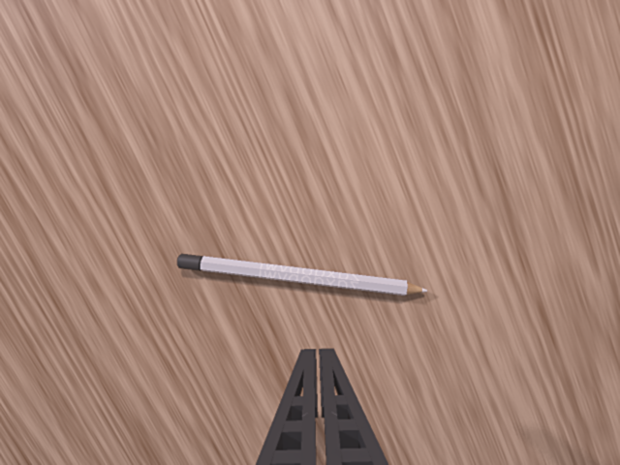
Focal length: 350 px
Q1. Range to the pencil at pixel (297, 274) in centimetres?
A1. 18.1 centimetres.

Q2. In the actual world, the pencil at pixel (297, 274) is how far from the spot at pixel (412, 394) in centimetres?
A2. 9.6 centimetres.

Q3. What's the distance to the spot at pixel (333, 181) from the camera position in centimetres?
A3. 17.9 centimetres.

